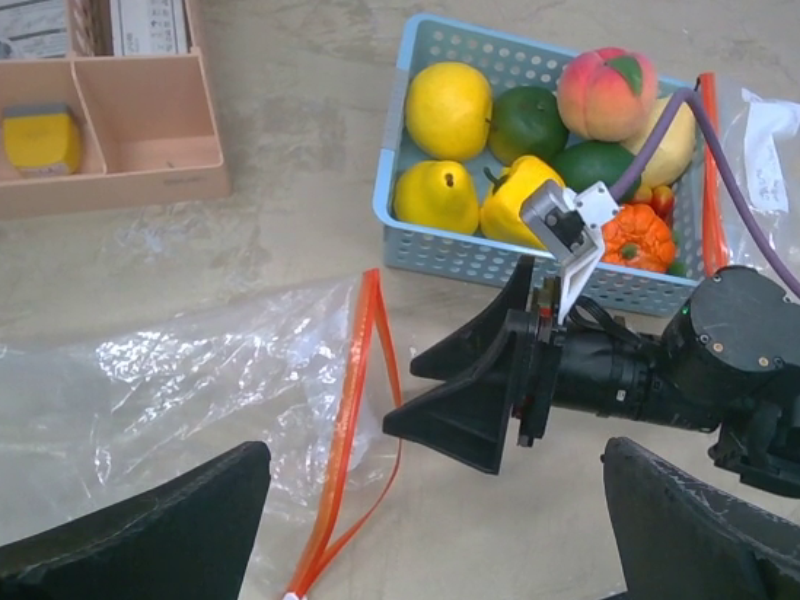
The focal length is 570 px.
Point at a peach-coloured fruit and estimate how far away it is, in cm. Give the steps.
Pixel: (609, 86)
Edge pixels: (558, 94), (656, 94)
Span in the image = 656 - 558 = 98 px
Real span ~ 7.8 cm
Depth = focal length * real span / span in the image = 570 * 7.8 / 98 = 45.4 cm
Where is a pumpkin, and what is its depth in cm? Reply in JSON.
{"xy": [638, 236], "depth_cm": 46.6}
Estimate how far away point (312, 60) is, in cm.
53.4
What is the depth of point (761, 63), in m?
0.675
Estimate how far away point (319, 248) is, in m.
0.477
